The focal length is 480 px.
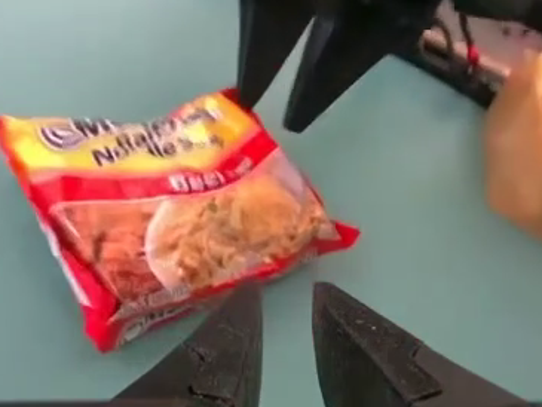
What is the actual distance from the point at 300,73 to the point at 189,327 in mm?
121

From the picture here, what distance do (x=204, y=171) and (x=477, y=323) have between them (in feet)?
0.550

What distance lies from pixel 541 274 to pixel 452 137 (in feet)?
0.457

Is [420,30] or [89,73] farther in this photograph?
[89,73]

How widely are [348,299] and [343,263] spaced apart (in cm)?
16.2

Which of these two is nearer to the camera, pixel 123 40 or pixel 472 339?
pixel 472 339

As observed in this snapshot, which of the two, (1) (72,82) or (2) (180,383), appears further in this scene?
(1) (72,82)

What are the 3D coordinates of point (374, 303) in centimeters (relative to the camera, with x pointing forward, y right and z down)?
(24.3, 5.2, 5.0)

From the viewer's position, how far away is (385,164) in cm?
34.2

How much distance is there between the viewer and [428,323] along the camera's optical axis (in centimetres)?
24.7

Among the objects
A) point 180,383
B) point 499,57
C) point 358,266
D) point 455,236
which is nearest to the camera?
point 180,383

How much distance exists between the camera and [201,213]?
193mm

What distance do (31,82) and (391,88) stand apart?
0.299 m

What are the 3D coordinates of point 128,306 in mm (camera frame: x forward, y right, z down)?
(160, -48, 35)

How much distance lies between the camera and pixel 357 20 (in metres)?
0.207

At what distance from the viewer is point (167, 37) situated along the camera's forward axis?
0.353 m

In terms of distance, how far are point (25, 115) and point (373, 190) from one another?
208 millimetres

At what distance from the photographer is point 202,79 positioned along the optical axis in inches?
13.02

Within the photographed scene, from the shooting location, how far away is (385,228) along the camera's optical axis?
290 millimetres

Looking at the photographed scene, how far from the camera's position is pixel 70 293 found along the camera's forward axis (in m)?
0.185

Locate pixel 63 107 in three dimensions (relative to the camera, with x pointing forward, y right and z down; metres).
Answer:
(0.257, -0.113, -0.052)

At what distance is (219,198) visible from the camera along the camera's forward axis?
0.662 feet

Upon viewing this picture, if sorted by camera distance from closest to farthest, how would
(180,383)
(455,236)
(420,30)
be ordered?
(180,383) → (420,30) → (455,236)
